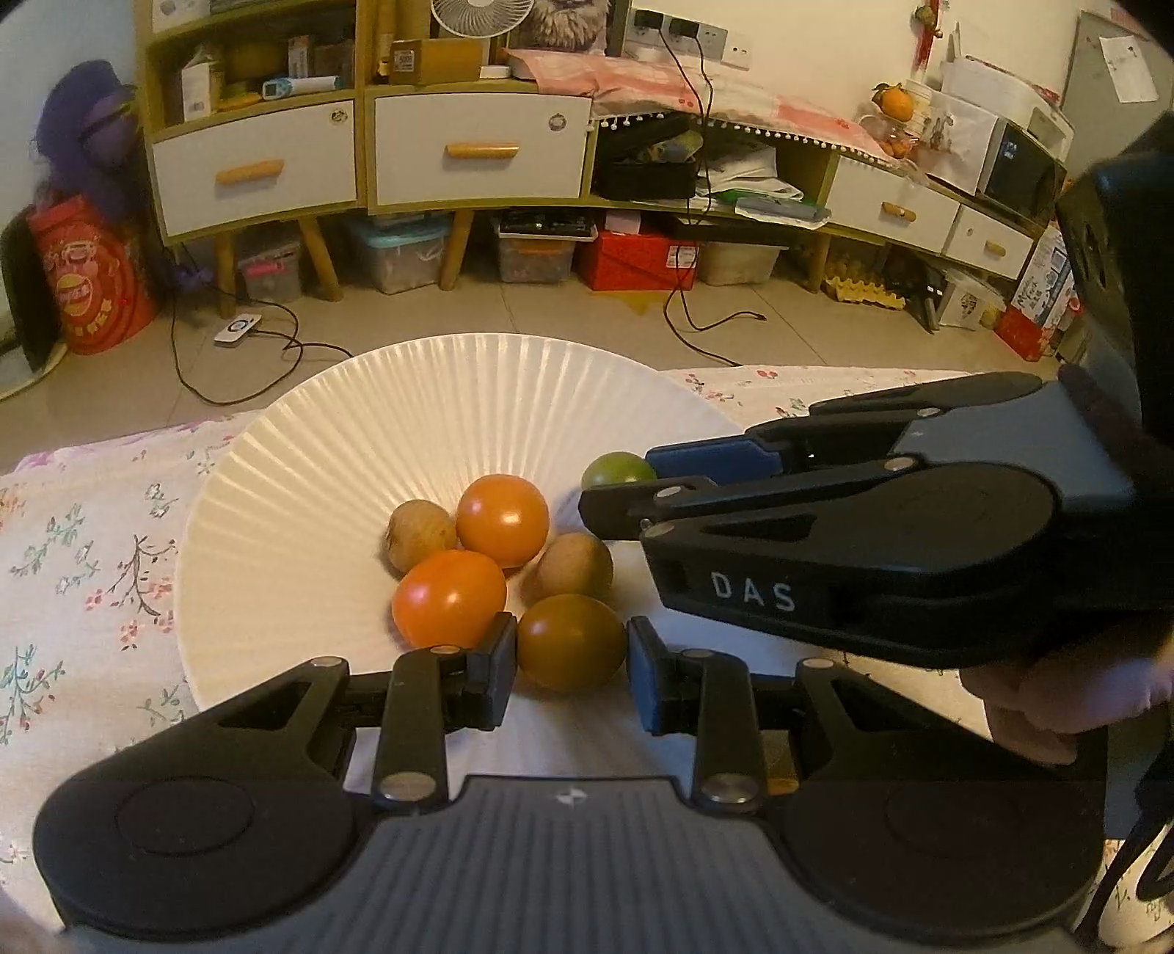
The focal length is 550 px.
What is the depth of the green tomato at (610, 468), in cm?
18.6
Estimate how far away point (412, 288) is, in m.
0.96
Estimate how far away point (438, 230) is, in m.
0.89
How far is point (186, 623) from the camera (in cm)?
12.4
